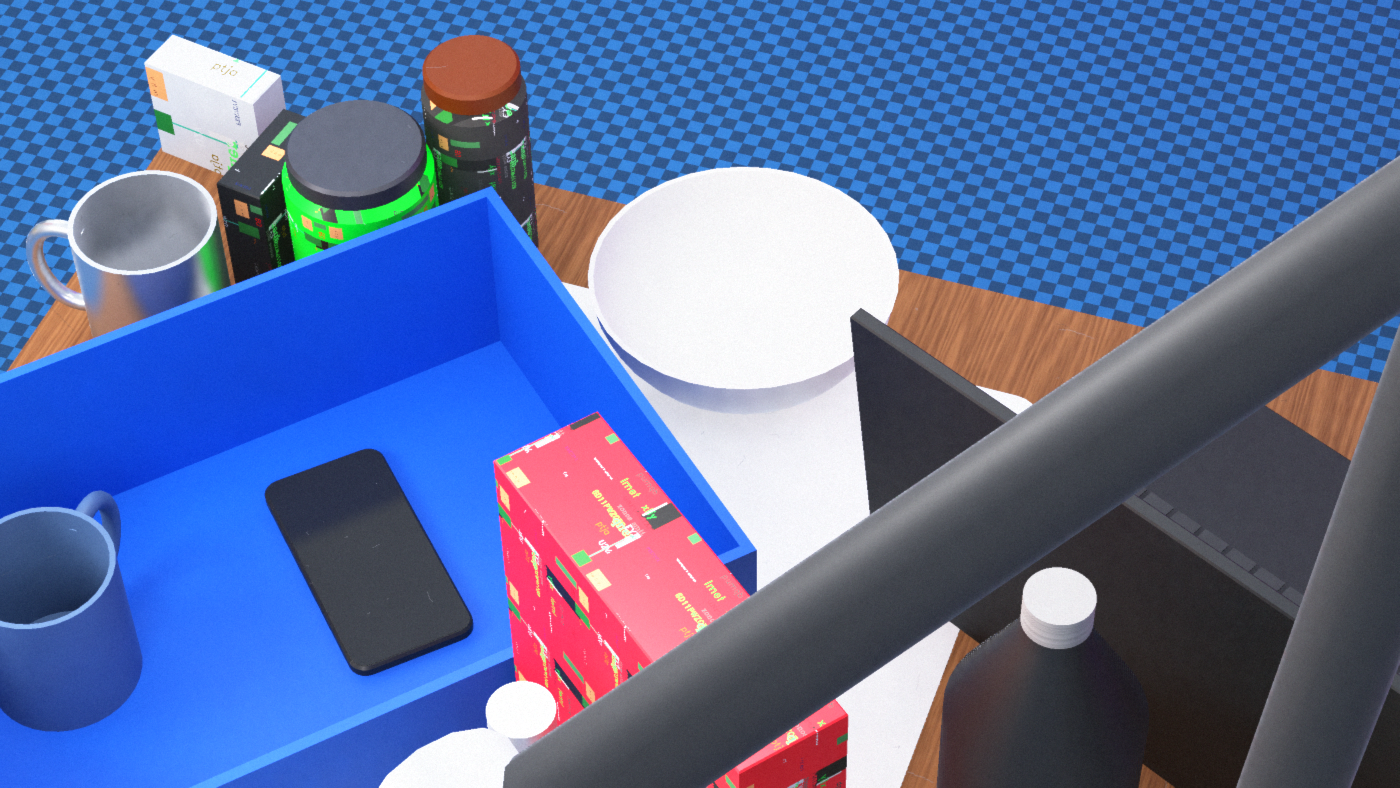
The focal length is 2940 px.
Depth to point (949,753), please. In m, please. Tell me briefly.
=> Roughly 1.3 m from the viewpoint.
Judge whether the jar at (480,124) lies more than 1 m away from the camera. Write 1 for yes and 0 for no.
=> 1
Which is closest to the camera between the phone at (368,562) and point (546,517)? Answer in a sentence.
=> Point (546,517) is the nearer one.
